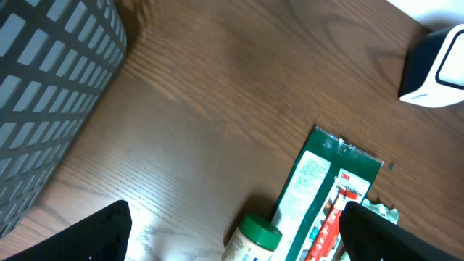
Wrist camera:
Q1. Dragging the glossy green plastic packet seen at column 334, row 166 to the right in the image: toward the centre or away from the centre?
A1. Away from the centre

Q2. If this photo were flipped horizontally, left to right, would the glossy green plastic packet seen at column 334, row 166 be on the right or left side of the round green plastic lid?
A2. Left

Q3. Looking from the bottom of the picture upward, is the round green plastic lid seen earlier than the glossy green plastic packet seen at column 334, row 166?
A3. Yes

Q4. If someone viewed this photo upside down, would the round green plastic lid look lower than the glossy green plastic packet seen at column 334, row 166 to them?
A4. No

